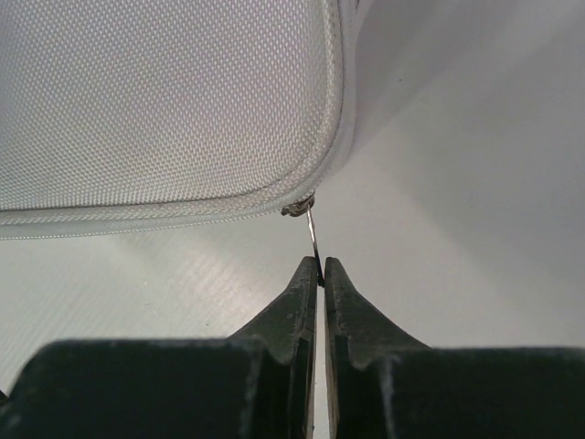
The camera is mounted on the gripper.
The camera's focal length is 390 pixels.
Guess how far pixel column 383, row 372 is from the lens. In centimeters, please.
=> 3.2 cm
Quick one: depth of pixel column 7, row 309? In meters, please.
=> 0.282 m
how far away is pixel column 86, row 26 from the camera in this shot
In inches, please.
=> 5.3 in
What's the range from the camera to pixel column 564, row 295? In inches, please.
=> 7.6 in
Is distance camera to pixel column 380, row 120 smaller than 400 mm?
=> yes
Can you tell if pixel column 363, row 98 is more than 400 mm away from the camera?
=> no
